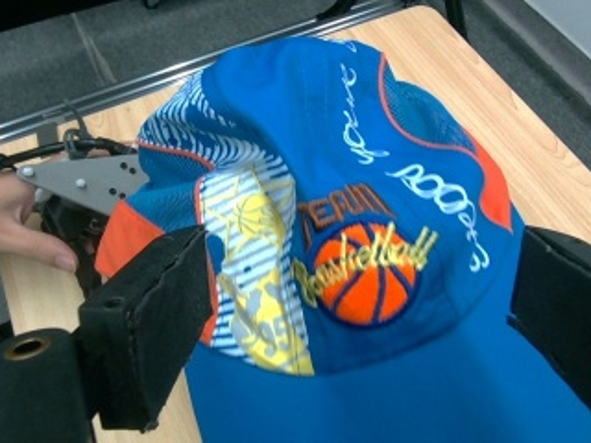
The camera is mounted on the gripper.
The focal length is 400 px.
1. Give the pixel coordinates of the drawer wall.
Not in the image
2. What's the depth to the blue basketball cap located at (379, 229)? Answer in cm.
11.2
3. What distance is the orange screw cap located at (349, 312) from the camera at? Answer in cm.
Not in this picture
